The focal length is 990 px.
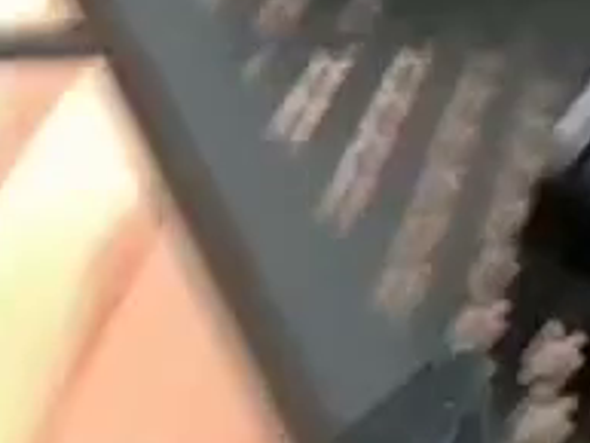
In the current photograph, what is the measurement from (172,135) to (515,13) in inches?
2.76

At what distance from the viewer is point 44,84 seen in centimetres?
37.0

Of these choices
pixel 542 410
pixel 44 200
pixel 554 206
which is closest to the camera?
pixel 542 410

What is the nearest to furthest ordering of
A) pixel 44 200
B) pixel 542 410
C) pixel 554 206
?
pixel 542 410 → pixel 554 206 → pixel 44 200

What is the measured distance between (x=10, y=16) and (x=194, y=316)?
148mm

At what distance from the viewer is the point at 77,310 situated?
12.04 inches

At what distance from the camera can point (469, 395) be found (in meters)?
0.09

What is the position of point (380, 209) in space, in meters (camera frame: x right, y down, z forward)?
(0.012, -0.002, 0.139)

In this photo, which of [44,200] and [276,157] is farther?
[44,200]

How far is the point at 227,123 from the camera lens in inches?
5.64

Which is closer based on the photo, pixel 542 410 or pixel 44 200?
pixel 542 410

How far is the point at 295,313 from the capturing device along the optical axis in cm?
12.4

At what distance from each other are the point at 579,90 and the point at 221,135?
0.209 feet

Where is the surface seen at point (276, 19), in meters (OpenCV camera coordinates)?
(-0.002, -0.032, 0.161)

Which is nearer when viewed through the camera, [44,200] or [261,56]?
[261,56]

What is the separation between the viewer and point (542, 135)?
6.12 inches

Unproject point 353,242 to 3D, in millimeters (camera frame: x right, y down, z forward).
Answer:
(8, 3, 134)

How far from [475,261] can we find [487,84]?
3.9 centimetres

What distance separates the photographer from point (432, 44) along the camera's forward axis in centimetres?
16.5

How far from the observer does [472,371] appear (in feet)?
0.31

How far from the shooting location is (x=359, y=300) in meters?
0.13

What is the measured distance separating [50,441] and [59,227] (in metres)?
0.07

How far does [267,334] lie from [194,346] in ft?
0.61
